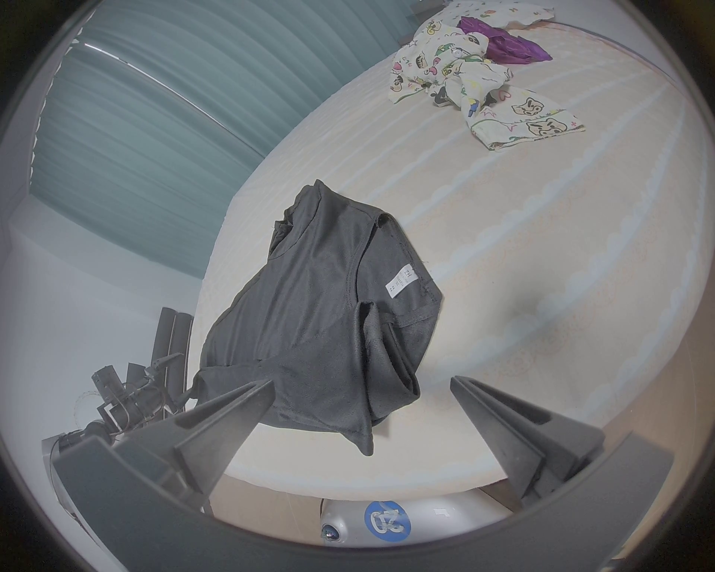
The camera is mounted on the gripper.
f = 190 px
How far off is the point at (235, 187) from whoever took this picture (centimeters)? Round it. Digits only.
135
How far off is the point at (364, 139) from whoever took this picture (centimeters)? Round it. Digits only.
33
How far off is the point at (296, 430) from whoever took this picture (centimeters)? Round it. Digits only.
18
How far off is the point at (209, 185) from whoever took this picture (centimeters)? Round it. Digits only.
124
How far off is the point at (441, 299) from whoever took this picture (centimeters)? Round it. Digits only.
15
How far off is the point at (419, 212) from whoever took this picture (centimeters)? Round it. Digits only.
20
